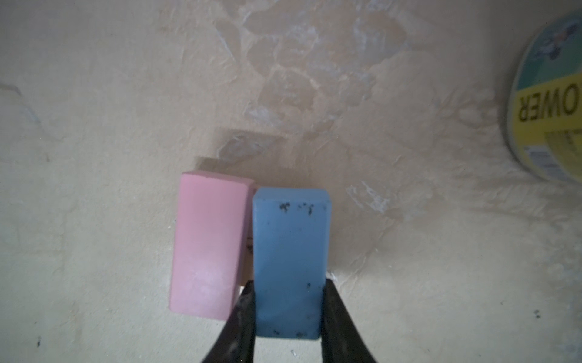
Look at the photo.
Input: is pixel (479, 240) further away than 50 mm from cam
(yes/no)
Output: Yes
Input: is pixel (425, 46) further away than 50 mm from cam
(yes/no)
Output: Yes
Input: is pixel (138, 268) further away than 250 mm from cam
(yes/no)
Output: No
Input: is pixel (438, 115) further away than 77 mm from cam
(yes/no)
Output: Yes
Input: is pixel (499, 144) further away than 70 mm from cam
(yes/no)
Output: Yes
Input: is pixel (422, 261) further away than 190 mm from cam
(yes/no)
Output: No
